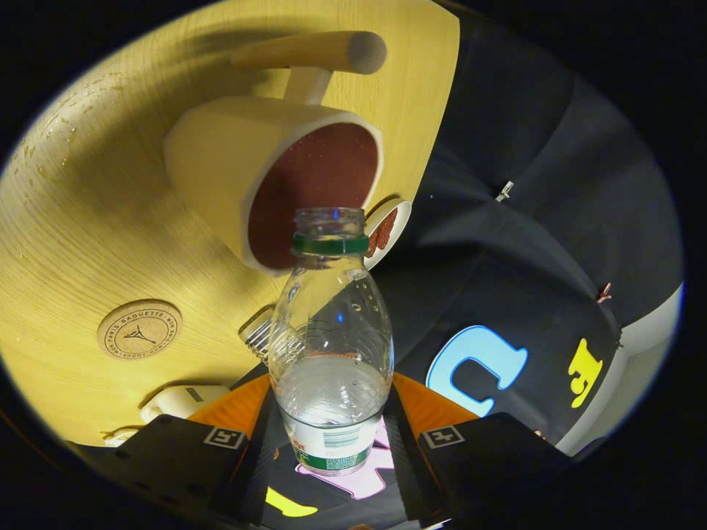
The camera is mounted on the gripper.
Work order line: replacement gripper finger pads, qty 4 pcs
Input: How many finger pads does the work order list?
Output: The work order lists 4 pcs of finger pads.
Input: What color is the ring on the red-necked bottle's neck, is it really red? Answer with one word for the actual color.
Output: Green
Input: Depth comparison between the round cork coaster at pixel (139, 330) and point (459, 383): which is farther?
Output: point (459, 383)
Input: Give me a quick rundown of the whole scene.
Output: A gripper is holding a clear plastic bottle with some clear liquid in it, next to a light wood surface with a large cream mug and a round coaster. To the right is black fabric with colorful letter-like cutouts in blue, yellow and pink.
Input: What is the direct line distance between the round cork coaster at pixel (139, 330) and point (206, 417), in millimeters?
Output: 220
Input: Quick one: depth of point (518, 230), in millimeters?
Output: 809
Input: For the log: distance between point (529, 209) and point (393, 302), in millimeters?
Output: 714
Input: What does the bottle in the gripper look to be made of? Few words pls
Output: Clear plastic
